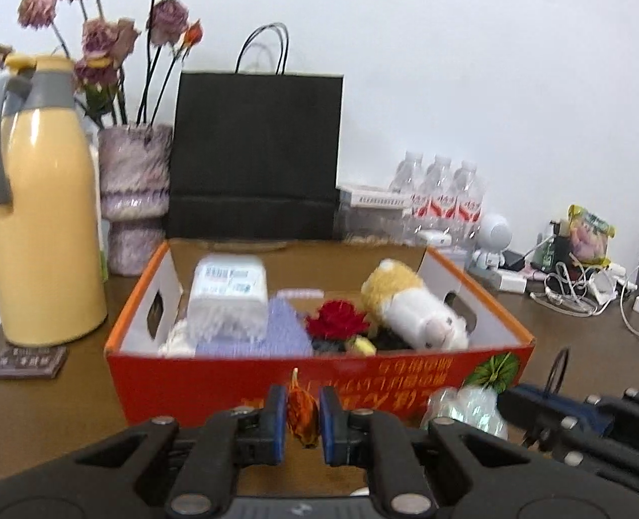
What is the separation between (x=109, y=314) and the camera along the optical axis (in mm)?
406

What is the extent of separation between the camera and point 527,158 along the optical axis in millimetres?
728

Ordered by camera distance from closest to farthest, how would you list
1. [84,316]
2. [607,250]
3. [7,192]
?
1. [7,192]
2. [84,316]
3. [607,250]

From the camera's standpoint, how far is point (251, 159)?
1.769 ft

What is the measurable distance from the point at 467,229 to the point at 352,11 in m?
0.476

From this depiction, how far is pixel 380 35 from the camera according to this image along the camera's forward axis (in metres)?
0.611

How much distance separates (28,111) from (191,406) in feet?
1.071

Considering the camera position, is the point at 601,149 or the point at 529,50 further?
the point at 601,149

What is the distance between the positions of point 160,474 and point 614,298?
2.863 ft

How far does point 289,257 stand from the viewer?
441 mm

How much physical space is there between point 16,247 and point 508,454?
0.404 m

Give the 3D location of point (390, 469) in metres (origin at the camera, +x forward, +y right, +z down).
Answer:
(0.067, 0.015, 0.042)

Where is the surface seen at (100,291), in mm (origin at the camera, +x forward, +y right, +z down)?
(380, -253, 31)

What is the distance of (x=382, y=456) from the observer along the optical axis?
73 mm

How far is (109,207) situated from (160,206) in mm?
80

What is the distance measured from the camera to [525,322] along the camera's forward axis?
0.497 metres

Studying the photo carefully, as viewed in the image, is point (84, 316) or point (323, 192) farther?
point (323, 192)

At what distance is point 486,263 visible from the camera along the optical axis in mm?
723

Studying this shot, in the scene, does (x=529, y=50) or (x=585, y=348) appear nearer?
(x=585, y=348)

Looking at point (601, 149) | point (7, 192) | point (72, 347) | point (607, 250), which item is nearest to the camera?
point (7, 192)

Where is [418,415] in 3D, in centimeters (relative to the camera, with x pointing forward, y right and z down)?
(26.9, 7.9, 12.1)

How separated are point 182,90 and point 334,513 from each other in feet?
1.890

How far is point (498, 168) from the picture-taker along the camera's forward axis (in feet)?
2.378
